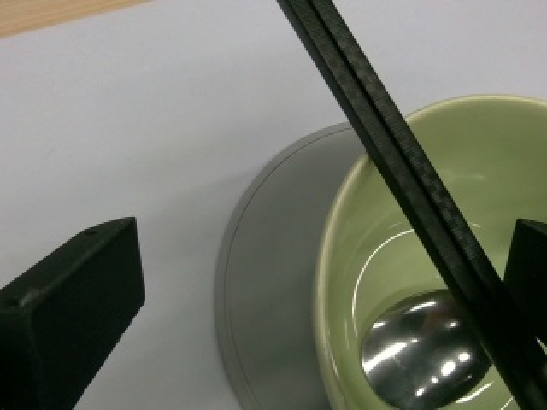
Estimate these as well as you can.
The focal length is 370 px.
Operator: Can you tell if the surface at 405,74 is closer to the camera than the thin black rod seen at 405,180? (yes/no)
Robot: No
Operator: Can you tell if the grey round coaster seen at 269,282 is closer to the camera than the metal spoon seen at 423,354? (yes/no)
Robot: No
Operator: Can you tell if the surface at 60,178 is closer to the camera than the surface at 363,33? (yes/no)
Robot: Yes
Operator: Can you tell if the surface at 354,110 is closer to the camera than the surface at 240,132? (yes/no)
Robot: Yes
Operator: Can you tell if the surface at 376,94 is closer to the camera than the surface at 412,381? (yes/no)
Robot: Yes
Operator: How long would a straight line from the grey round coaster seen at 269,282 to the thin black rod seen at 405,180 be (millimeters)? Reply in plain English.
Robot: My estimate is 84 millimeters.
